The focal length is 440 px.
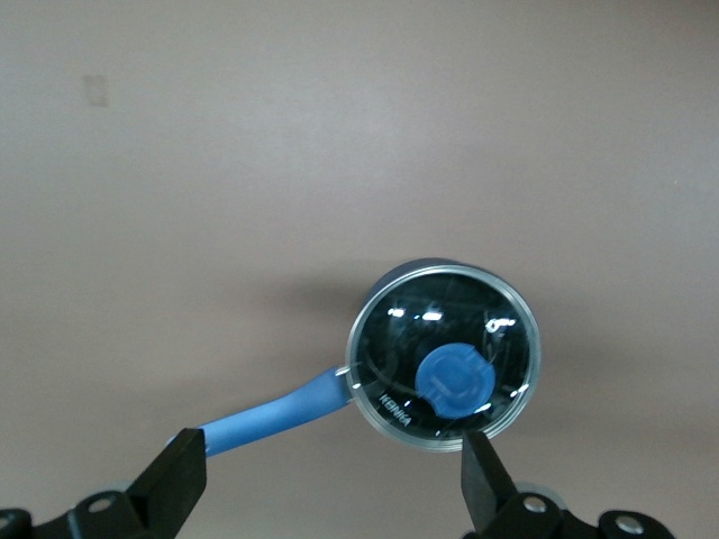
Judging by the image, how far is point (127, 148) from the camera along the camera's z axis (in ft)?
1.426

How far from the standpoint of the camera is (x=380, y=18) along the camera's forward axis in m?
0.417

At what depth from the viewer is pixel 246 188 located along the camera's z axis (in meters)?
0.442

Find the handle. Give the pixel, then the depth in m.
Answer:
[270,413], 0.380 m

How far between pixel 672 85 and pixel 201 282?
1.694 feet

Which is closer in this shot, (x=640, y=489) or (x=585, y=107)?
(x=585, y=107)

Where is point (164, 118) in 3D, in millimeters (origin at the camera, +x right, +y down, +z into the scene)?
(-197, -155, 430)

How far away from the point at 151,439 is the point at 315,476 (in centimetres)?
18.9

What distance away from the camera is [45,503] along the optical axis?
1.629 ft

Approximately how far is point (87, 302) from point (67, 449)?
0.174 m

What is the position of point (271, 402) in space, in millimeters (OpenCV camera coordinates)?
(-82, 114, 387)

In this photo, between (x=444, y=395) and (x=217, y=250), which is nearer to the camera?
(x=444, y=395)

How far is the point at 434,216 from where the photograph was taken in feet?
1.471

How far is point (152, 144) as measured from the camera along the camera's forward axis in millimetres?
434

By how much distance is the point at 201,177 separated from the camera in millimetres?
440

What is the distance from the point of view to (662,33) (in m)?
0.420

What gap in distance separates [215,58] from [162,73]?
0.054 m

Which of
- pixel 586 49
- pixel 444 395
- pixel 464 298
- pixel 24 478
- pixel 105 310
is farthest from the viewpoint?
pixel 24 478

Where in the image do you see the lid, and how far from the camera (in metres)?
(444, 356), 0.340 metres
